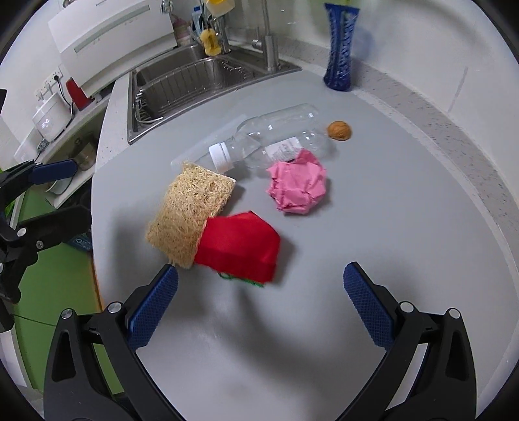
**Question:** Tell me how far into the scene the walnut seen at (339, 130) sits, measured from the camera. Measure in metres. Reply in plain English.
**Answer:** Maybe 0.235 m.

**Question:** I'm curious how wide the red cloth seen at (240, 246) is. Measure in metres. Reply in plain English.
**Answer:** 0.060 m, roughly.

